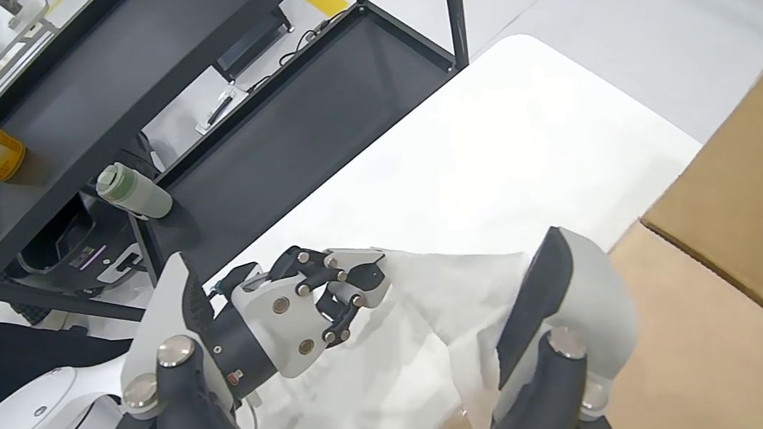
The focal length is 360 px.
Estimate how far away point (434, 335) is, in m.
0.338
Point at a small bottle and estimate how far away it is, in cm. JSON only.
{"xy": [119, 184], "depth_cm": 65.9}
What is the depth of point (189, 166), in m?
0.803
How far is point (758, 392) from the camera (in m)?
0.139
